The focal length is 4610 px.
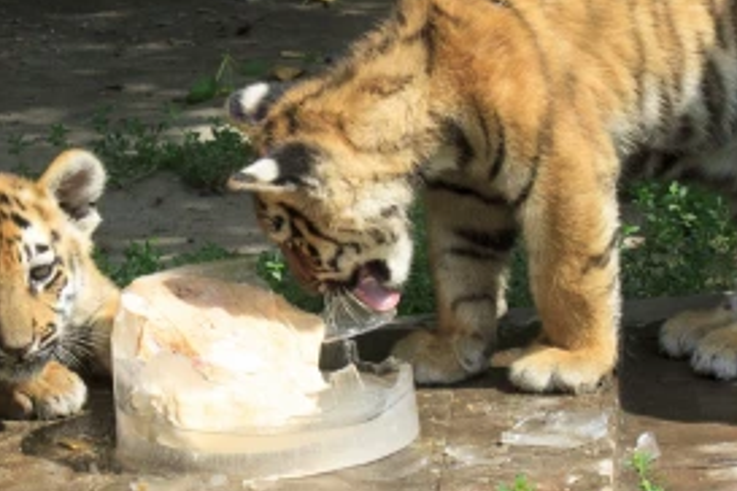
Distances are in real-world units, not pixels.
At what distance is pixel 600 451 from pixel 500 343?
1489mm

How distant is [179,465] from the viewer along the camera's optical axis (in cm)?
996

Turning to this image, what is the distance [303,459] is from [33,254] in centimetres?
101

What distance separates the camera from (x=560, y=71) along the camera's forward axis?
1048 cm

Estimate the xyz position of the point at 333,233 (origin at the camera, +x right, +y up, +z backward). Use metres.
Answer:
(-0.08, 0.03, -10.46)

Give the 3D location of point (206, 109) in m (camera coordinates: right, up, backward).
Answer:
(-0.61, 0.51, -17.29)

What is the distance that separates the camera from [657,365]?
36.7ft

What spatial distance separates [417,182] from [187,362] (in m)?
0.82

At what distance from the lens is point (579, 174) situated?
1027 cm

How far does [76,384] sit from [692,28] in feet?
5.55

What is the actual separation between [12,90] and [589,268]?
315 inches

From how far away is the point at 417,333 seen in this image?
36.5ft

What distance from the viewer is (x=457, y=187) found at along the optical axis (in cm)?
1081

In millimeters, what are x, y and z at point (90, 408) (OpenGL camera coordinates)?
(-659, -387, -10900)

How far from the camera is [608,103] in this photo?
419 inches

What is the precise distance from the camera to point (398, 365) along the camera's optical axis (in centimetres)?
1072

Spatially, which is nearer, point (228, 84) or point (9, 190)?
point (9, 190)

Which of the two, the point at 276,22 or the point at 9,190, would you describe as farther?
the point at 276,22

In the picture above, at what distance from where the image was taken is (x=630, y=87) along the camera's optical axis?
10.8 meters

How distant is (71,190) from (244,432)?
3.94ft

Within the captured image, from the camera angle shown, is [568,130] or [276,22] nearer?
[568,130]
